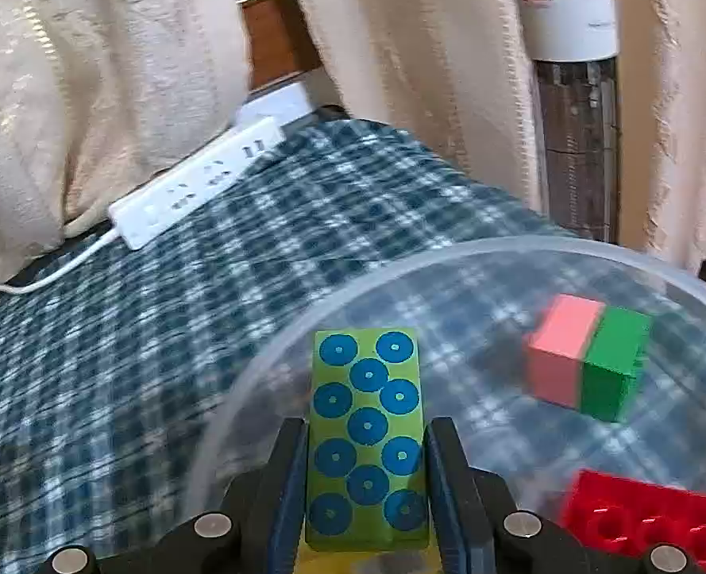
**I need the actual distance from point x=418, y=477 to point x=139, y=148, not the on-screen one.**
38.0 centimetres

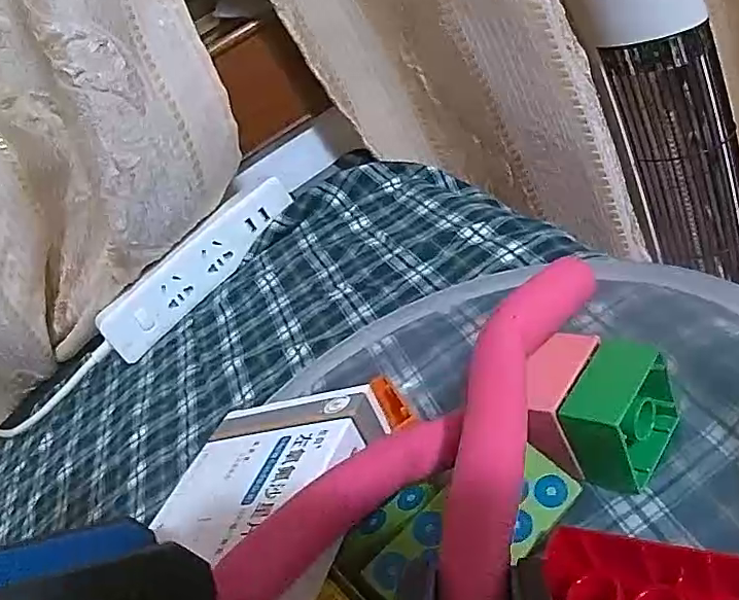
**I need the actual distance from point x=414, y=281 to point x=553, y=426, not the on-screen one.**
17.2 centimetres

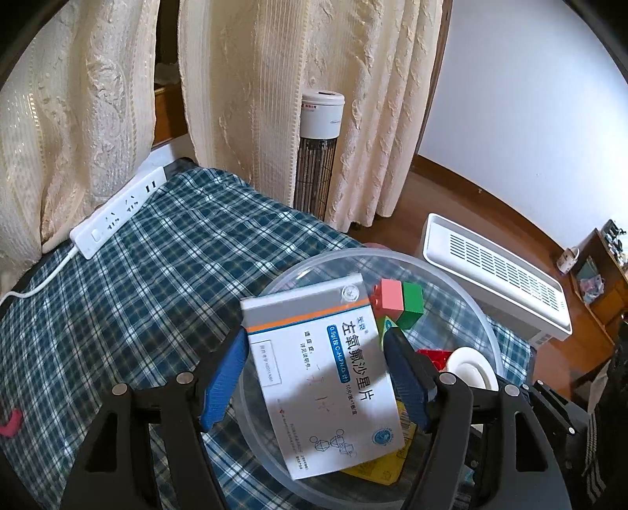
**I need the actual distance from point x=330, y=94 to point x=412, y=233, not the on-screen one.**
125.0 centimetres

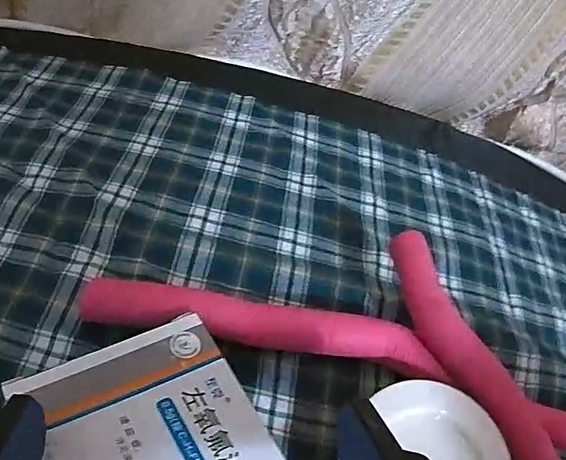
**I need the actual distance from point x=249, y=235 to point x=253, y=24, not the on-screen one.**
14.9 centimetres

